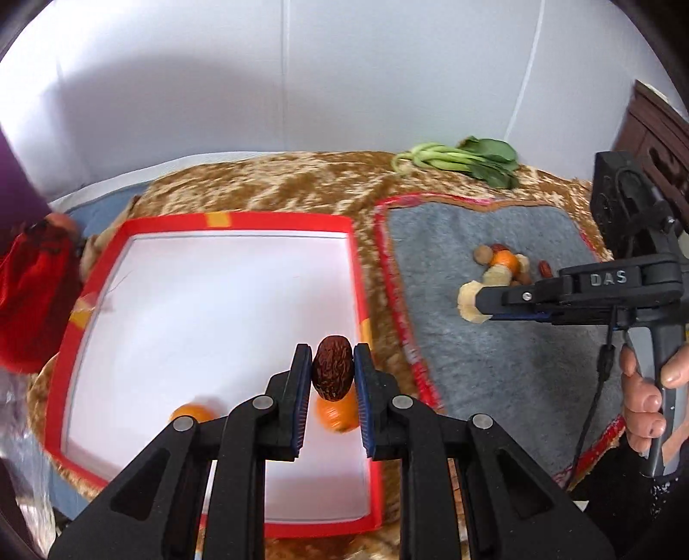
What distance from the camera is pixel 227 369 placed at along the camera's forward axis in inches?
7.08

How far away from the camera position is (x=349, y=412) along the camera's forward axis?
14.4 centimetres

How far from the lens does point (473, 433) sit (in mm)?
60

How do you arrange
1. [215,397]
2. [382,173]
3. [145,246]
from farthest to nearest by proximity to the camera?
[382,173]
[145,246]
[215,397]

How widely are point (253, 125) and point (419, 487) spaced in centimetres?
42.7

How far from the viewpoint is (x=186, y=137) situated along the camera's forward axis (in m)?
0.33

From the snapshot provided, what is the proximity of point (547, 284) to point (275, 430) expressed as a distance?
151mm

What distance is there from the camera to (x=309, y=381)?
0.10 m

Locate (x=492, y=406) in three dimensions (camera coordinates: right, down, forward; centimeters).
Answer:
(13.2, 10.2, 17.1)

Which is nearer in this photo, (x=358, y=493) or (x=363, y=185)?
(x=358, y=493)

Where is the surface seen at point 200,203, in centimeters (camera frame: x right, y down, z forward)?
(-16.0, -9.6, 28.7)

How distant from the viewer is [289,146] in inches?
14.75

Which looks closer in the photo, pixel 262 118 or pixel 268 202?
pixel 268 202

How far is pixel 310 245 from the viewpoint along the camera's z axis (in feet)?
0.87

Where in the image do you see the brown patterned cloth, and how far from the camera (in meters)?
(275, 185), 0.309 meters

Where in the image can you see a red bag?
(34, 297)

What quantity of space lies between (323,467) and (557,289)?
7.02 inches

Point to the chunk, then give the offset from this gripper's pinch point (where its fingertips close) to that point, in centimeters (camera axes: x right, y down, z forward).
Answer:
(469, 299), offset (9.7, -2.3, 3.8)

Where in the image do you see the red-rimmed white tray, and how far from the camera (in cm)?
(241, 222), 25.6 cm

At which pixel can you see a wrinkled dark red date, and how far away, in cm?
(332, 366), 10.8 cm

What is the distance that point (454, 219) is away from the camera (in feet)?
0.95
